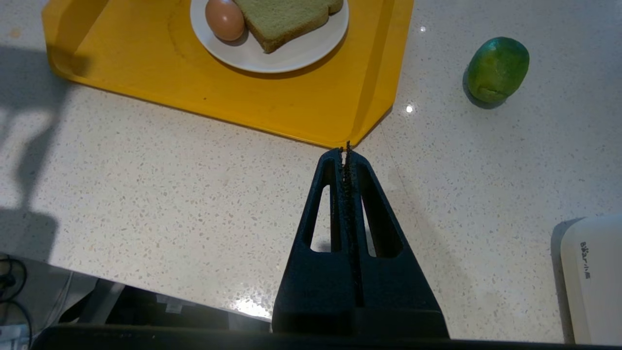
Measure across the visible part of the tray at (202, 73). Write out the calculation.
Real size ≈ 40.0 cm
Opposite edges: (56, 73), (399, 73)
Apparent size = 399 − 56 = 343 px
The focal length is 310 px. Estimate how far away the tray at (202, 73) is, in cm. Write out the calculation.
Depth = focal length × real size / apparent size = 310 × 40.0 / 343 = 36.2 cm
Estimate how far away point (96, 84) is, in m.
0.361
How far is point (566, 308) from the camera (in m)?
0.317
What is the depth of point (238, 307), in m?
0.301
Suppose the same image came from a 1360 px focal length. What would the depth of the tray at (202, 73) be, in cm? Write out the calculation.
Depth = focal length × real size / apparent size = 1360 × 40.0 / 343 = 158.6 cm
